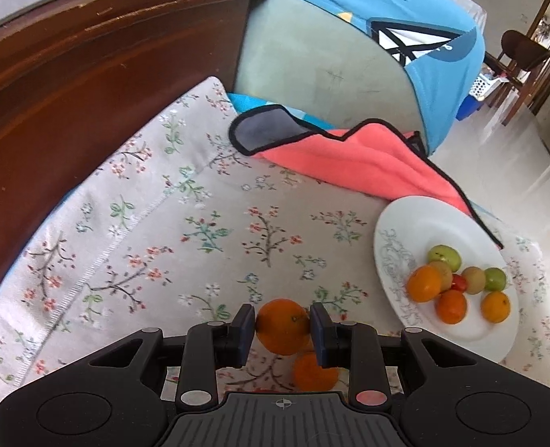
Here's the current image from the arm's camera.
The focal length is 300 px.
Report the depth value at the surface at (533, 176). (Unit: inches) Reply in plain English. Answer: Looking through the camera, the surface at (533, 176) is about 56.4 inches away.
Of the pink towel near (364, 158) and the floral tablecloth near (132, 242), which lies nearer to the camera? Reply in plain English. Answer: Between the floral tablecloth near (132, 242) and the pink towel near (364, 158), the nearer to the camera turns out to be the floral tablecloth.
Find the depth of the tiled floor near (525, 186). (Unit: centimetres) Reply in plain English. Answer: Looking through the camera, the tiled floor near (525, 186) is about 127.2 centimetres away.
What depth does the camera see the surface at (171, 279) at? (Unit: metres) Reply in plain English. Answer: Seen from the camera, the surface at (171, 279) lies at a depth of 0.213 metres.
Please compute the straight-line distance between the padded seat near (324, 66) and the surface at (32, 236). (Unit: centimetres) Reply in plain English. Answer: The actual distance between the padded seat near (324, 66) and the surface at (32, 236) is close to 38.4 centimetres.
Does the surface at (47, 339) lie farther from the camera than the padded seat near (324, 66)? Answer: No.
